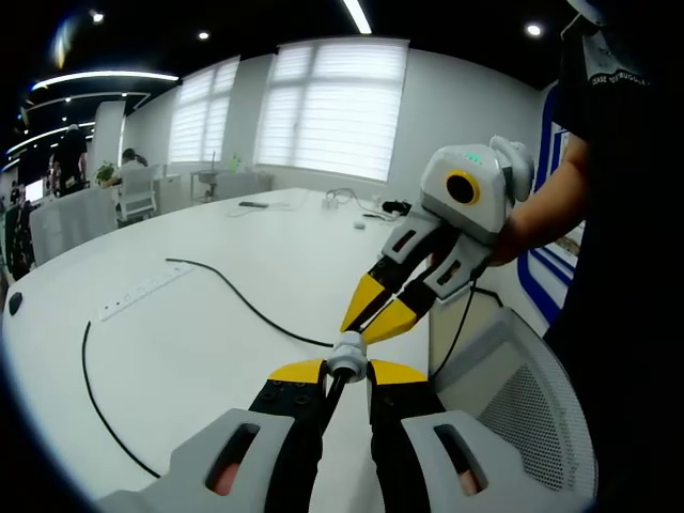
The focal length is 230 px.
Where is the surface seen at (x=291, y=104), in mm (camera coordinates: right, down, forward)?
(-686, -1936, 2293)

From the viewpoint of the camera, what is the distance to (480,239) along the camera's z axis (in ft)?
0.535

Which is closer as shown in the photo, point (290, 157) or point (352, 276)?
point (352, 276)

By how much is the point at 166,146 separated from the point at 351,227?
4902 millimetres

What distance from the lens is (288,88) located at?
2225 mm

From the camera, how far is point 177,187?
2.676 m

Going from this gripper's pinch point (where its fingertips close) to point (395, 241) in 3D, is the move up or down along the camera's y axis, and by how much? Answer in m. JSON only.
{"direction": "up", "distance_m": 0.074}

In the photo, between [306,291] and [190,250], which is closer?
[306,291]

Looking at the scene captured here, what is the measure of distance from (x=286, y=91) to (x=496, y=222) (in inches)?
122.57

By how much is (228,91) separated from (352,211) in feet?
10.413

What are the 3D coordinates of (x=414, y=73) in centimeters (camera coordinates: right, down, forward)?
(71.7, -196.1, 171.0)

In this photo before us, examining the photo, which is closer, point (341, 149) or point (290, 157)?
point (341, 149)

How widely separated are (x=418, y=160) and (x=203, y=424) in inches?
93.98

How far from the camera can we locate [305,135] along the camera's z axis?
2383 mm

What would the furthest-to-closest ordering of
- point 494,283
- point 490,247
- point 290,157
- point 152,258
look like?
point 290,157
point 494,283
point 152,258
point 490,247

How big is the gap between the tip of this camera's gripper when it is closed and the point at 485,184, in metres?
0.143

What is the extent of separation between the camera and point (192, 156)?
120.90 inches

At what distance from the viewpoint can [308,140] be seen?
239.2cm

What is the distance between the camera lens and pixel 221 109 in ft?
8.552

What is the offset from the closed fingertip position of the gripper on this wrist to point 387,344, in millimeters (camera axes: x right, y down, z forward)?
(71, 96, 269)

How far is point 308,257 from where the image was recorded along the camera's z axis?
682 mm

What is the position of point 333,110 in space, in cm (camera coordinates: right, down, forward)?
(-13.8, -168.7, 217.7)

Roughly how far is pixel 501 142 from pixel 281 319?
1.382 ft

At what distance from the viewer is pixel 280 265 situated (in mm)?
601

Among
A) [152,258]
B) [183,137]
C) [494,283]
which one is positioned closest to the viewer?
[152,258]

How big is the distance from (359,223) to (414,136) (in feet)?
4.956

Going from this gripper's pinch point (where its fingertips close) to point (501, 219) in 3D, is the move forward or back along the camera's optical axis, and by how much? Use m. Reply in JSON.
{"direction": "forward", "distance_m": 0.022}
